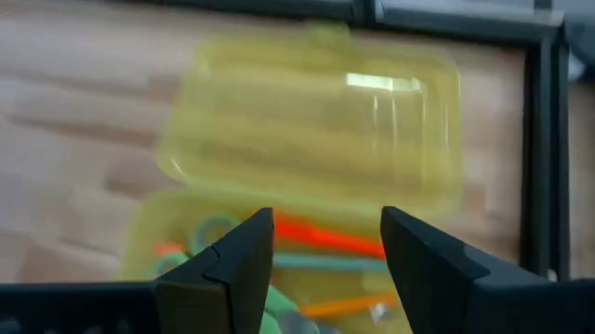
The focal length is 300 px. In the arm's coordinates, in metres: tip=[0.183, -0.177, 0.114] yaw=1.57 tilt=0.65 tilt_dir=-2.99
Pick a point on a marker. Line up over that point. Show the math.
Marker: pixel (325, 236)
Spot straight below the gripper: (336, 237)
Error right in the picture ≈ -0.008 m
Error up in the picture ≈ 0.001 m
Picture right, in the arm's axes = (cos(yaw), sin(yaw)) = (cos(1.57), sin(1.57)) = (0.001, 1.000)
Picture up, in the arm's axes = (-sin(yaw), cos(yaw)) = (-1.000, 0.001)
Move = error right × picture right + error up × picture up = -0.008 × (0.001, 1.000) + 0.001 × (-1.000, 0.001) = (-0.001, -0.008) m
Goal = tip + move = (0.183, -0.177) + (-0.001, -0.008) = (0.182, -0.185) m
Distance to move = √((-0.001)² + (-0.008)²) = 0.008 m
Lined up already (within 0.02 m)? 0.008 < 0.02, so yes
